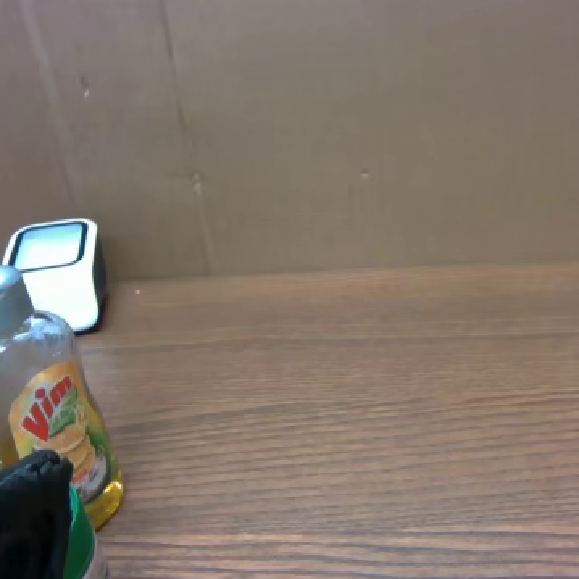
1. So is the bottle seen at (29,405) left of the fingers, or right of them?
left
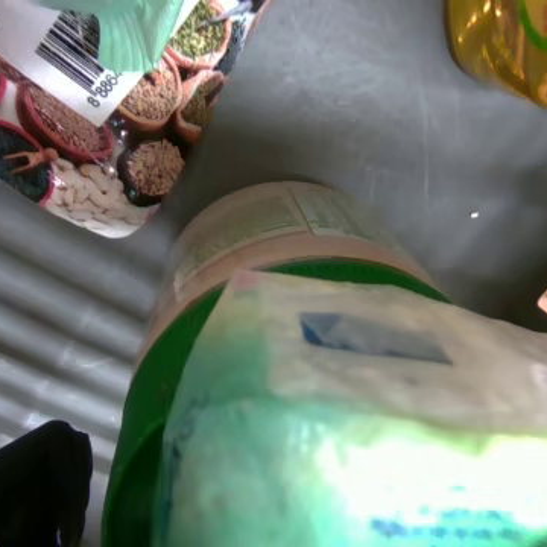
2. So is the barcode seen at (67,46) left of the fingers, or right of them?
left
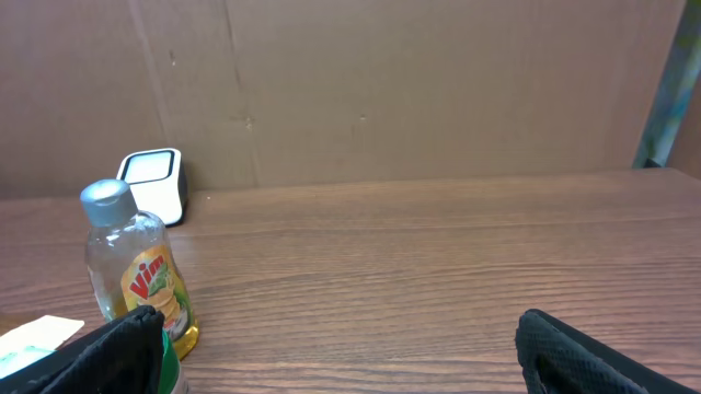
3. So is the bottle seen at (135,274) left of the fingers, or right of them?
left
